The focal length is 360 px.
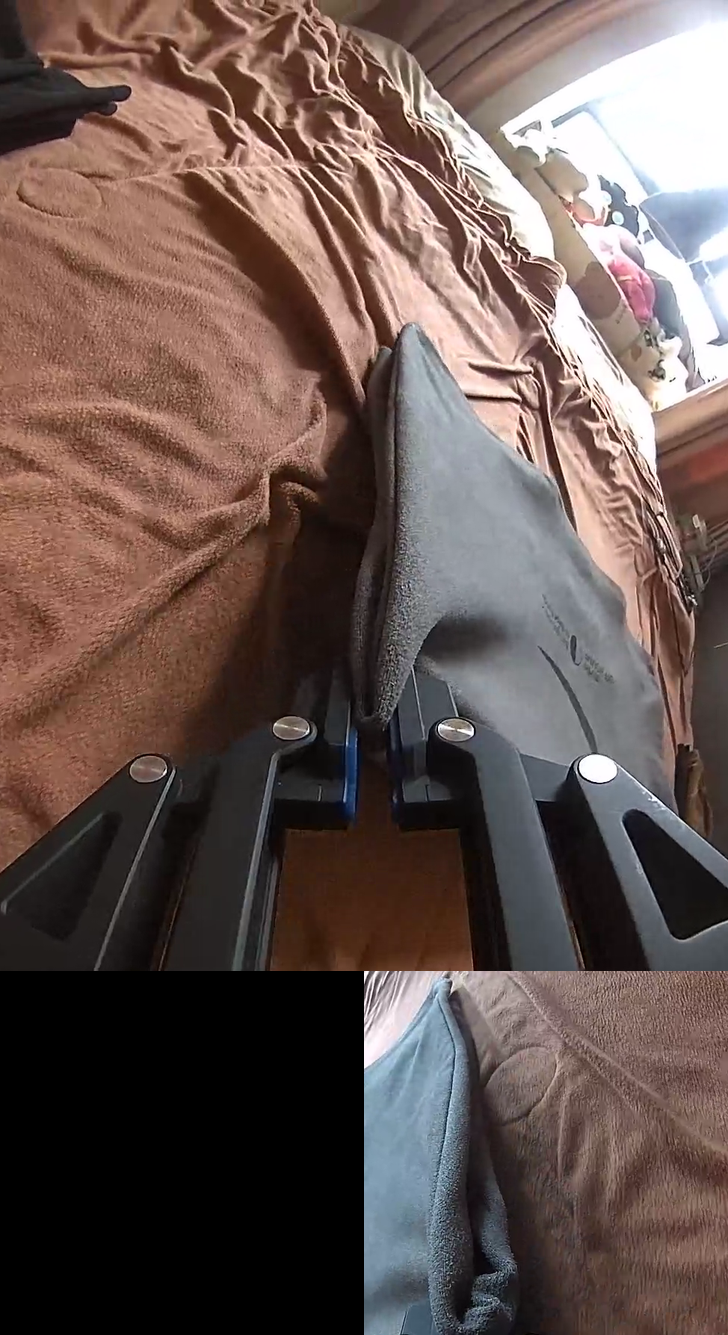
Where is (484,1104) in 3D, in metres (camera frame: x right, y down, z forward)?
(-0.032, -0.026, 0.191)

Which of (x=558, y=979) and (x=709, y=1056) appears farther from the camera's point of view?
(x=558, y=979)

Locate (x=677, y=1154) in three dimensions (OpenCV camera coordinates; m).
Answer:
(0.045, 0.000, 0.120)

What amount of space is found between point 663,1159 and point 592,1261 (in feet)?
0.14

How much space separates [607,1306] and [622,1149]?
0.181ft

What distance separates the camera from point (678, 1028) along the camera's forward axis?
138 mm

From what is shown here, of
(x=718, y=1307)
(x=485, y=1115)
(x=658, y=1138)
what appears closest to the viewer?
(x=718, y=1307)

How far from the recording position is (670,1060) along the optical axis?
135mm

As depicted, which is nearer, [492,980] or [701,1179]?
[701,1179]

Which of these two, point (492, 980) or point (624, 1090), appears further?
point (492, 980)

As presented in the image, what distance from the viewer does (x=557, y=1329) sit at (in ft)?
0.39

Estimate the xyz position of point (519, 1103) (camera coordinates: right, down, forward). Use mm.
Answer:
(-12, -23, 176)

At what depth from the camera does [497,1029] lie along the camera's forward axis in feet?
0.71

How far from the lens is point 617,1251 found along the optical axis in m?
0.12

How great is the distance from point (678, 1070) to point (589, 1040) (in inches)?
1.92

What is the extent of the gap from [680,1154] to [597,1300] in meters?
0.06

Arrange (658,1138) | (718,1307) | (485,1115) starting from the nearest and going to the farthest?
(718,1307) → (658,1138) → (485,1115)

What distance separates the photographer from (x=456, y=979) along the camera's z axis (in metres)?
0.29

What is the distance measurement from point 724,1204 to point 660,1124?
3.7cm

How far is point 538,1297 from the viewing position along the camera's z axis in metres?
0.13

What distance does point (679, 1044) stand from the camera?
0.443 ft

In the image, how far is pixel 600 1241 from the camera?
0.406ft

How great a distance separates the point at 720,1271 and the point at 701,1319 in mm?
15
